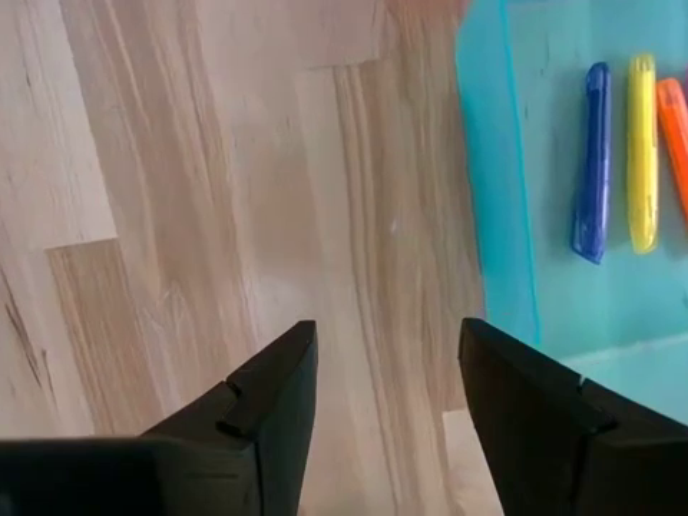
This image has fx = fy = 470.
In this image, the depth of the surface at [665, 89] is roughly 0.201 m.
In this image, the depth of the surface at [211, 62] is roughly 0.194 m.
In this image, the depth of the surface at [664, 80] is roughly 0.201 m.
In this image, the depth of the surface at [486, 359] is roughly 0.088 m.
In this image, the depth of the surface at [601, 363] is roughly 0.229 m.
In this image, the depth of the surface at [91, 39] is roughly 0.189 m.
